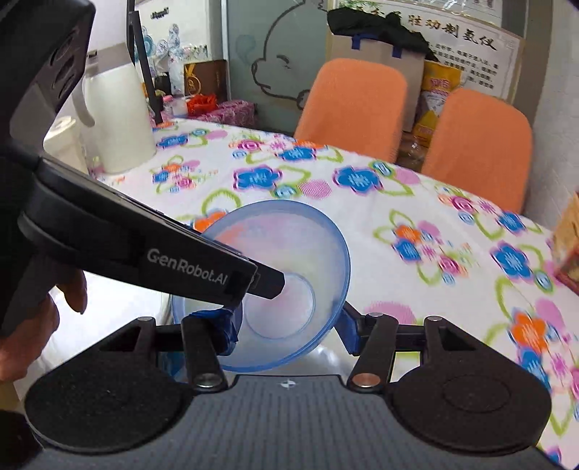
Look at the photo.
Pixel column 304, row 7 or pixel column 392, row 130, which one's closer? Pixel column 392, row 130.
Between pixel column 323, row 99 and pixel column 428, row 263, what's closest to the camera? Pixel column 428, row 263.
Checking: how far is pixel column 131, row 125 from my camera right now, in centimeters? 42.7 cm.
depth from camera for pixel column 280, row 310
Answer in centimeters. 15.3 cm.
